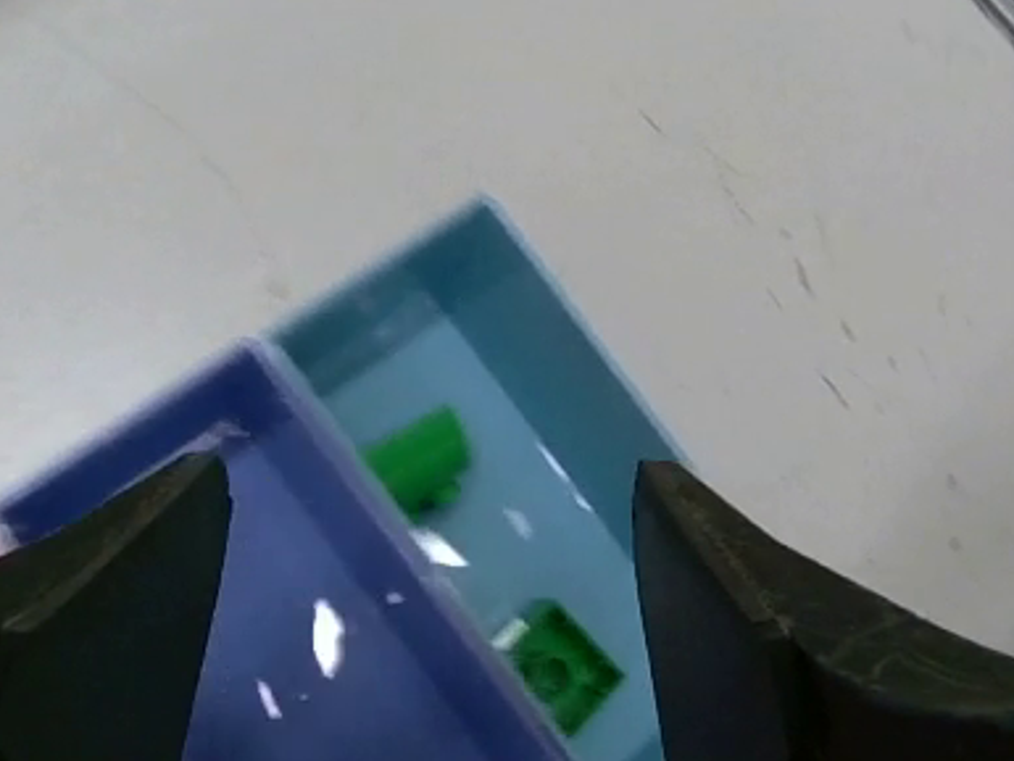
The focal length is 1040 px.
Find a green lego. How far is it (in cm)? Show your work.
Pixel: (554, 656)
Edges: (519, 619), (597, 708)
Size in the image = sqrt((597 - 519)**2 + (708 - 619)**2) = 118 px
Real size ~ 3.7 cm
Depth = focal length * real size / size in the image = 1040 * 3.7 / 118 = 32.6 cm
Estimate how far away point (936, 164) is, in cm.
41.6
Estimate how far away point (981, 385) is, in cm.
39.3
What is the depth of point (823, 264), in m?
0.390
